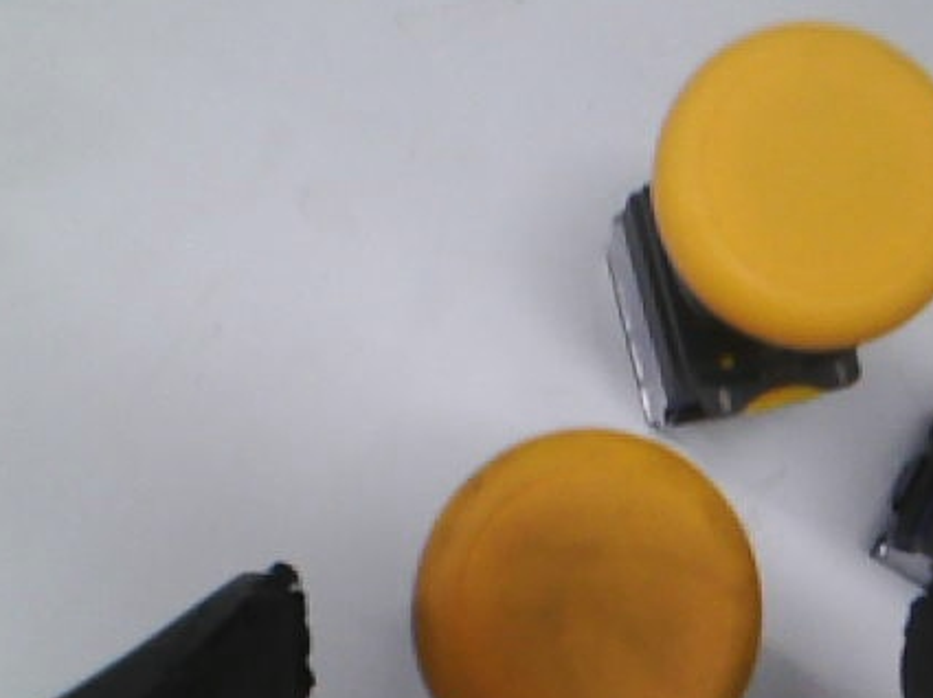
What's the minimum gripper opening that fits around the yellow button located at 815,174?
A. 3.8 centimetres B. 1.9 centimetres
A
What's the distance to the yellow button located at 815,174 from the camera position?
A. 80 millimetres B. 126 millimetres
B
